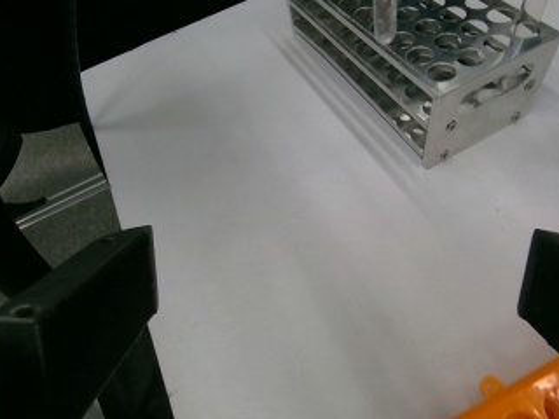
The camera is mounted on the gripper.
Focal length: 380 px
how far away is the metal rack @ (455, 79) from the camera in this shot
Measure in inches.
9 in
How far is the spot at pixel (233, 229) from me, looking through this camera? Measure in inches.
12 in
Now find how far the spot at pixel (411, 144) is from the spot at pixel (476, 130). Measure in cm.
5 cm
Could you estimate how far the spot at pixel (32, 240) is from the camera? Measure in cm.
125 cm
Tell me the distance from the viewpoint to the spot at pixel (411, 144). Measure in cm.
30 cm
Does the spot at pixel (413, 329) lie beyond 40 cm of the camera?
nope
